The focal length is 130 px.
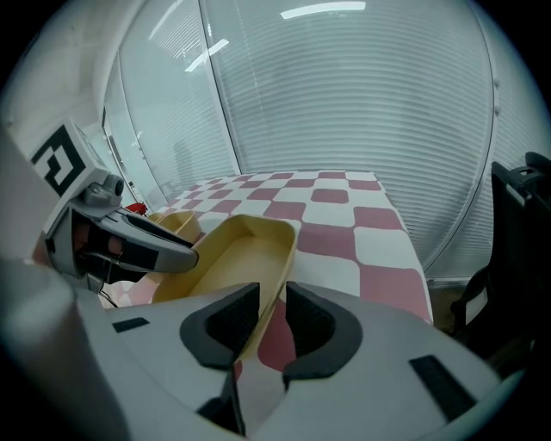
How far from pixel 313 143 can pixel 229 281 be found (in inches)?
19.00

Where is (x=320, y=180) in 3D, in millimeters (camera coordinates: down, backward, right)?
(-113, -366, 133)

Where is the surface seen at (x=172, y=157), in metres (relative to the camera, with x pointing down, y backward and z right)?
(-0.426, -0.716, -0.717)

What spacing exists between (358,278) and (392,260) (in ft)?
0.189

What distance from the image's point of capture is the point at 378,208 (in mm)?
218

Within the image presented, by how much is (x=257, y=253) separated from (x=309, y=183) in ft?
0.886

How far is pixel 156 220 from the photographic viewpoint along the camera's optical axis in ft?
1.017

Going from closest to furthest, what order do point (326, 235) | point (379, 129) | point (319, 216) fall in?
point (326, 235) < point (319, 216) < point (379, 129)

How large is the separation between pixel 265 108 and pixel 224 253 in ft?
1.683

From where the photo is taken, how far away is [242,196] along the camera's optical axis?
37.0cm

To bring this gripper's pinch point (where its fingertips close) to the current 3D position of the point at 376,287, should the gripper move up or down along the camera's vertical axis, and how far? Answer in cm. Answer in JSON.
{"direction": "down", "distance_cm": 2.4}

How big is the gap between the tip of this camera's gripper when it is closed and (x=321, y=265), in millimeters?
81

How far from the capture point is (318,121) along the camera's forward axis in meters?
0.369

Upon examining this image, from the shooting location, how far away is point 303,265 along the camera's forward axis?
0.160 m

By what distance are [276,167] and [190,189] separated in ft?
1.454

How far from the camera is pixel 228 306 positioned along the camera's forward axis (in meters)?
0.065

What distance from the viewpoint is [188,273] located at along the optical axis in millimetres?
137

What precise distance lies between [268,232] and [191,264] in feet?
0.342

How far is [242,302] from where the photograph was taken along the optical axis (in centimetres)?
7.8

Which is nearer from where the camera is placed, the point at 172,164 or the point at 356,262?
the point at 356,262

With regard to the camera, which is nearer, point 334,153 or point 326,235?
point 326,235

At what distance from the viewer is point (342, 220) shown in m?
0.213

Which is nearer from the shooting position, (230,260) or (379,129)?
(230,260)

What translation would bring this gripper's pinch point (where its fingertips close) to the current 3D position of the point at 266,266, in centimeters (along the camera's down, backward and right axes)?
(0.5, -4.4, -0.4)

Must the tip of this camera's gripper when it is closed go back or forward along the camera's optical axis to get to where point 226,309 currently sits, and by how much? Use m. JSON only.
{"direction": "back", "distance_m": 0.043}

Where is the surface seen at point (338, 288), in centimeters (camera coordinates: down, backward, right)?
(7.7, -12.6, 7.0)

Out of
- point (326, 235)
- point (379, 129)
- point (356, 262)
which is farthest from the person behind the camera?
point (379, 129)
